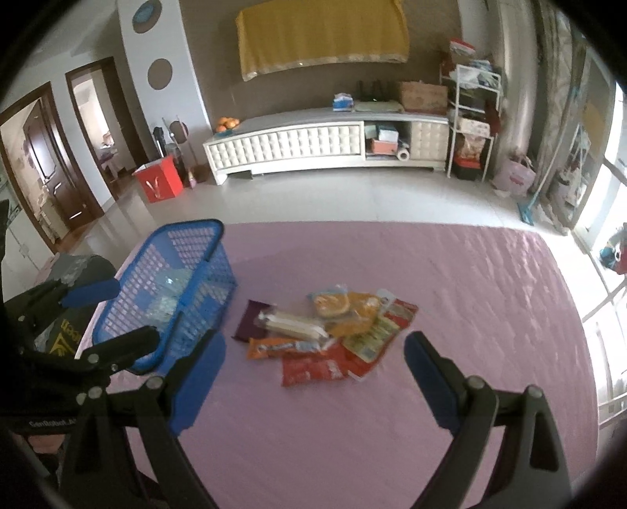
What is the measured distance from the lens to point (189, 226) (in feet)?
1.230

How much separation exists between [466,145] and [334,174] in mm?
931

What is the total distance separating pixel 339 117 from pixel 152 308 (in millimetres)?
1420

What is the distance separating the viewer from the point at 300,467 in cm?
21.6

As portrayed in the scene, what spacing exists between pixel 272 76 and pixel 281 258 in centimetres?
163.2

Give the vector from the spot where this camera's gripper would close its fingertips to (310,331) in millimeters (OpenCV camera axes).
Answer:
(-8, 55, 195)

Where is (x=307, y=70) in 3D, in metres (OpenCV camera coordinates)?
(-0.056, -1.369, 1.276)

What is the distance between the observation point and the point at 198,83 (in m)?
1.350

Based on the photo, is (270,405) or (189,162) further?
(189,162)

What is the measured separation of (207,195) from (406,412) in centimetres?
183.1

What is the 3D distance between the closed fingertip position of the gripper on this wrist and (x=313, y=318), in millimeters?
230

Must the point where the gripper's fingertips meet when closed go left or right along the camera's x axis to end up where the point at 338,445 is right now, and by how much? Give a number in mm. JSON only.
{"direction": "right", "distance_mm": 28}

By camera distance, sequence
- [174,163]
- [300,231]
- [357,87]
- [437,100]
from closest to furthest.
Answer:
[300,231], [437,100], [357,87], [174,163]

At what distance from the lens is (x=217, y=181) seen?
168.6cm

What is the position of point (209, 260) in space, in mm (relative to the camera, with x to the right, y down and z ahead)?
(-146, -7, 310)

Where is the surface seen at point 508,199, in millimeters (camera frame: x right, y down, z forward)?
(1298, -446, 1180)

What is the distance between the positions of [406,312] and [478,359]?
0.138m

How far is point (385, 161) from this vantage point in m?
1.447

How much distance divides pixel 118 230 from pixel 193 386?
7.830ft

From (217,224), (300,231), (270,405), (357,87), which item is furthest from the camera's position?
(357,87)

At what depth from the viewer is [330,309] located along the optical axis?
0.339 meters

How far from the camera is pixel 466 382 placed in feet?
0.214

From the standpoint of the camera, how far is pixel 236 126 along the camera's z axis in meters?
1.483

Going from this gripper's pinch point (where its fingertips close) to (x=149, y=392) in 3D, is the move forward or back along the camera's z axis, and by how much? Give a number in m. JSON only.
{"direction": "back", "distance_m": 0.071}

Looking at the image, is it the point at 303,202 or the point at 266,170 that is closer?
the point at 303,202

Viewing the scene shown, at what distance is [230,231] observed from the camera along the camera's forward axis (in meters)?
0.539

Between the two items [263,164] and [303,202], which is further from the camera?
[263,164]
